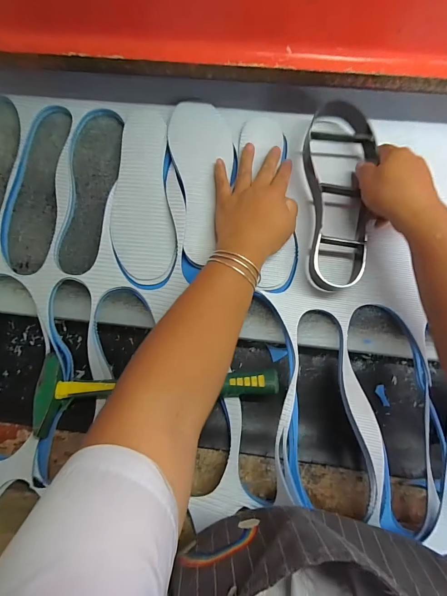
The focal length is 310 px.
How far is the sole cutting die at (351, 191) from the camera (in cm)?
39.7
